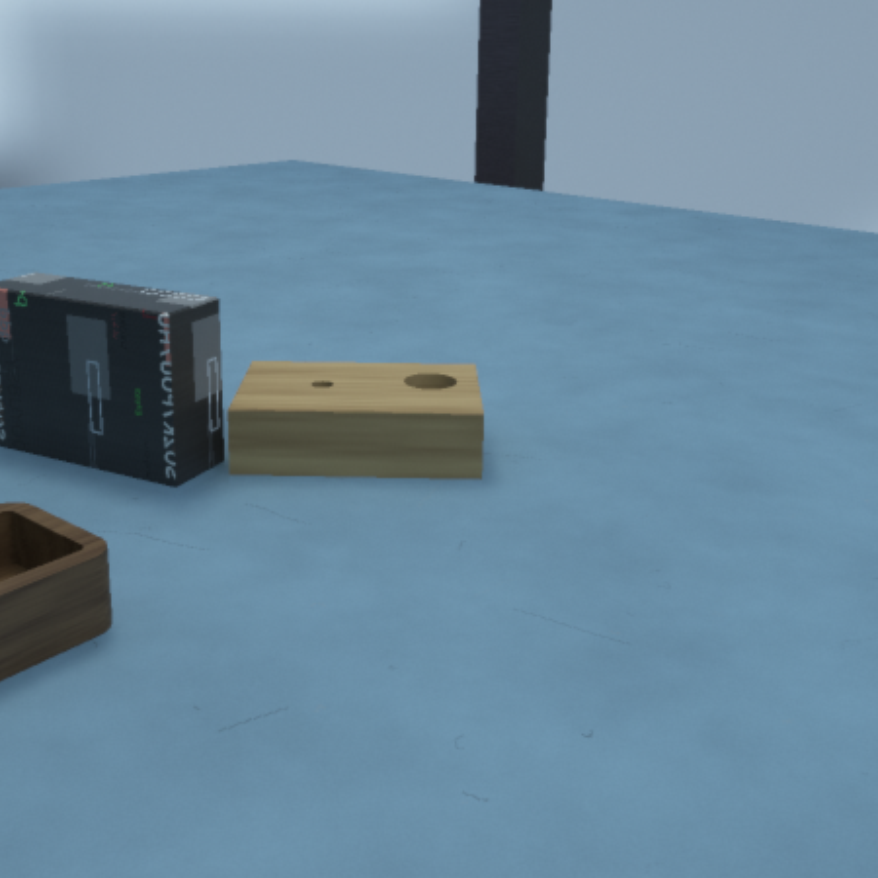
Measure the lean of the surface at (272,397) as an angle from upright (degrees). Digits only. 90
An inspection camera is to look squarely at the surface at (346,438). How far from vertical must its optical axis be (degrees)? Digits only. 90
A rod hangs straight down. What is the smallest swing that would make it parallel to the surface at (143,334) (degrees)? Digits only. 0
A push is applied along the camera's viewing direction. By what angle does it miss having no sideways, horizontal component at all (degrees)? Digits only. 70
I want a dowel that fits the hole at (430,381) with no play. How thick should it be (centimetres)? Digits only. 2.2
